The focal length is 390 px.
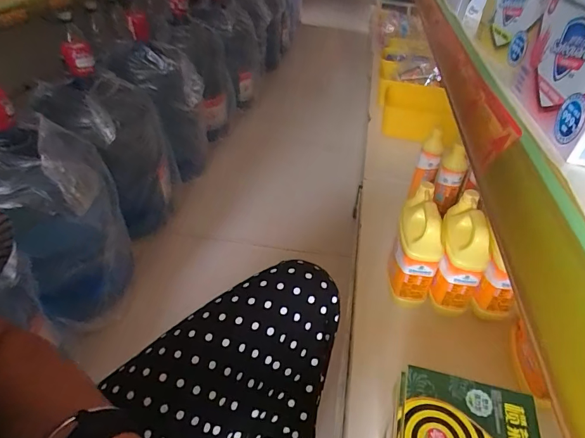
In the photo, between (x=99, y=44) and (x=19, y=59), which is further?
(x=99, y=44)

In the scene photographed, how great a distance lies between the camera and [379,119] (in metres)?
1.470

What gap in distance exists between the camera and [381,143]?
1407 mm

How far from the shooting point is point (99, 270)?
2.848 ft

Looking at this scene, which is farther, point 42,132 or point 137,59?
point 137,59

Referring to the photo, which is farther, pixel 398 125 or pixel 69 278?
pixel 398 125

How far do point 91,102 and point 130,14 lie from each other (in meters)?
0.410

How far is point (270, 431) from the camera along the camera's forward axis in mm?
435

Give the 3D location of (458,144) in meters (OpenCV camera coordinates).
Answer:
(0.361, -0.161, 0.820)

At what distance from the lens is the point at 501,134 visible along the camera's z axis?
0.227m

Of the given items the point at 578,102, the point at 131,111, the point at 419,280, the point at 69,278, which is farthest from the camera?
the point at 131,111

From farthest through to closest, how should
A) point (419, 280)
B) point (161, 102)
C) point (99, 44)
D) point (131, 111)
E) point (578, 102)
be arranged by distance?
1. point (99, 44)
2. point (161, 102)
3. point (131, 111)
4. point (419, 280)
5. point (578, 102)

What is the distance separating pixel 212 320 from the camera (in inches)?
17.18

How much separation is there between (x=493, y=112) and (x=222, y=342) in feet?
1.105

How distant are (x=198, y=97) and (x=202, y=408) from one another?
985mm

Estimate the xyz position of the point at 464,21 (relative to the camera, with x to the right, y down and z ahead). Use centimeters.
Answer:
(20.2, -23.2, 44.4)

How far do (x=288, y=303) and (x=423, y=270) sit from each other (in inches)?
13.24

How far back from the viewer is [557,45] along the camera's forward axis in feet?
0.686

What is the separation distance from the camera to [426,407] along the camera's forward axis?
39.6 cm

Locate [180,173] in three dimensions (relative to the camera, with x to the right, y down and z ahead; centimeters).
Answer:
(-37.0, -15.2, 134.5)

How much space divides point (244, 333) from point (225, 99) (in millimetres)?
1334

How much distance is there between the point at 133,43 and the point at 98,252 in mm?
661

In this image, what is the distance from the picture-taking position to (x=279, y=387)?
1.397 ft
